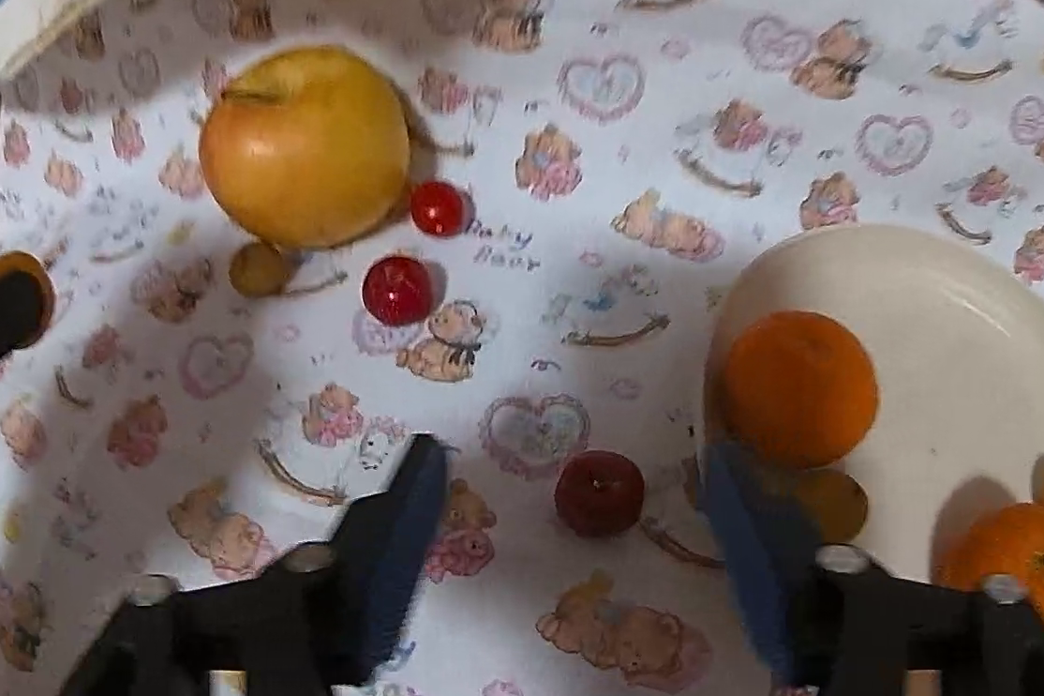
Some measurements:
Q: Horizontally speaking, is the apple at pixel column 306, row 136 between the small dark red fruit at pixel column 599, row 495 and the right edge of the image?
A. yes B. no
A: B.
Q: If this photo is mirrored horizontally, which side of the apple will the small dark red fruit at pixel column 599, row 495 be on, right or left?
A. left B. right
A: A.
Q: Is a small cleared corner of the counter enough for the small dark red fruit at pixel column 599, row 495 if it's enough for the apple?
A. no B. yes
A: B.
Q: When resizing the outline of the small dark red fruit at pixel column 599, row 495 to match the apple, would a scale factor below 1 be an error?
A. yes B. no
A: A.
